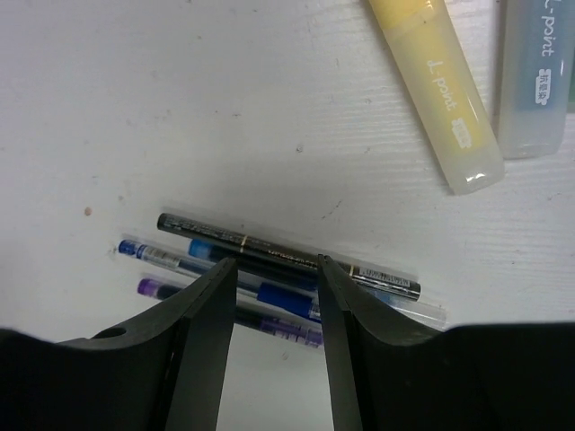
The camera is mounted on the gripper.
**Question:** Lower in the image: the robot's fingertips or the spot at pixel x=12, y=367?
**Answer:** the spot at pixel x=12, y=367

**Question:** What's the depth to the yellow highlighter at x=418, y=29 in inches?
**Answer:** 5.2

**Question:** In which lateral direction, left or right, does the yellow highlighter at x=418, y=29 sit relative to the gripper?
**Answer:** right

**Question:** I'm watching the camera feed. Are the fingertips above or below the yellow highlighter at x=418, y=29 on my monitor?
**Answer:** below

